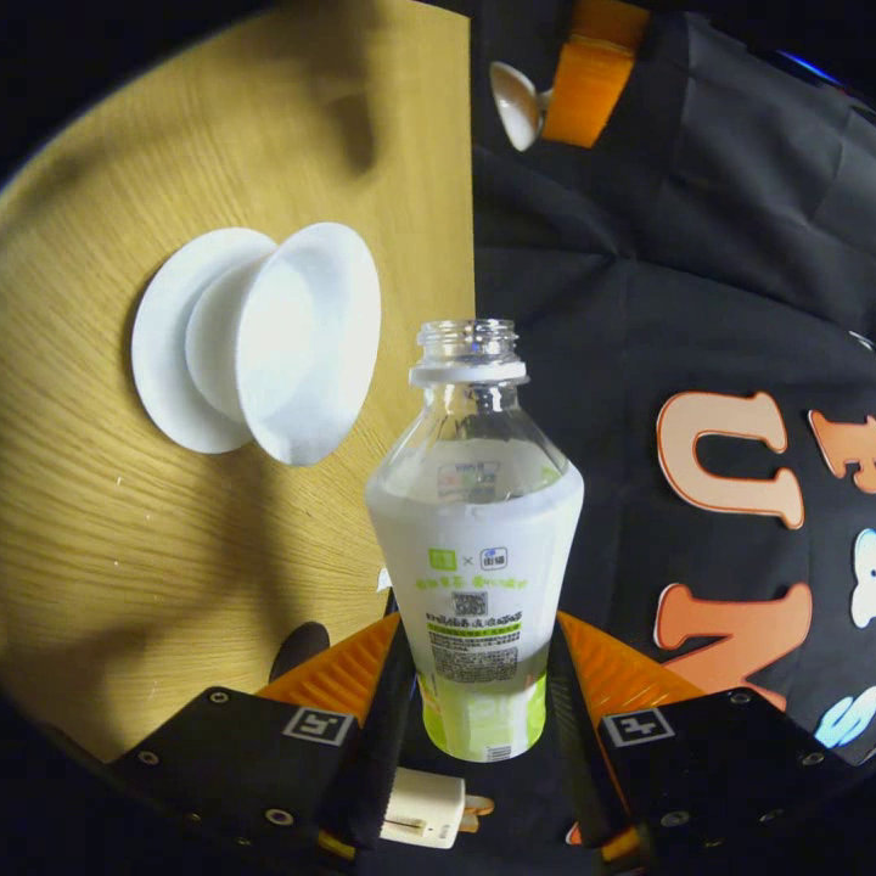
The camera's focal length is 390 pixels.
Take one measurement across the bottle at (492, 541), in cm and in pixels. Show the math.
Real size ≈ 4.8 cm
Edges: (371, 520), (567, 554)
Apparent size = sqrt((567 - 371)^2 + (554 - 520)^2) = 199 px
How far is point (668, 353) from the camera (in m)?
0.618
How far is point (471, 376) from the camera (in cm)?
8.6
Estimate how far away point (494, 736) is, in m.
0.112
